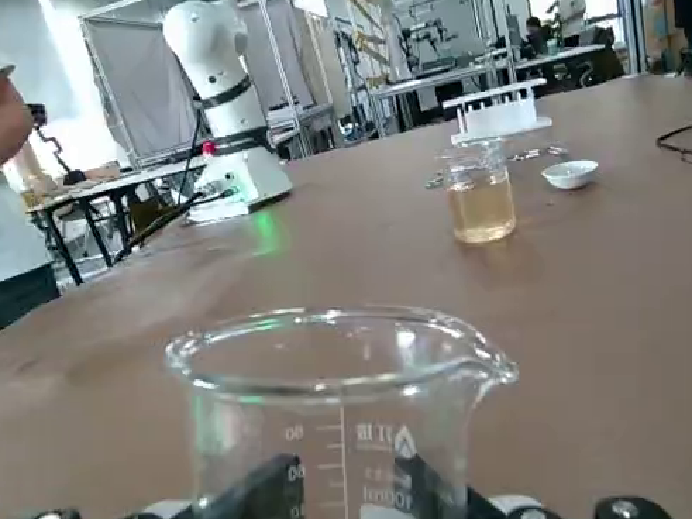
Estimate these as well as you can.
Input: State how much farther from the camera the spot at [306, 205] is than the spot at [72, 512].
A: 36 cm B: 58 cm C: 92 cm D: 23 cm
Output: C
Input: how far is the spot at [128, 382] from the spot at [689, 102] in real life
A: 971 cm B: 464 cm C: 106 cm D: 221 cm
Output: C
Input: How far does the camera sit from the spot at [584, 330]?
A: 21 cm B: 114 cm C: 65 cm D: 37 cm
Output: D
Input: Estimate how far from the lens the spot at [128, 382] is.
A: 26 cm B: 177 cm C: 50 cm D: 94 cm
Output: C
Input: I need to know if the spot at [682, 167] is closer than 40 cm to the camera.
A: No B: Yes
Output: A
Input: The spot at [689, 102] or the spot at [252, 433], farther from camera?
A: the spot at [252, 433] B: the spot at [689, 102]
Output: B
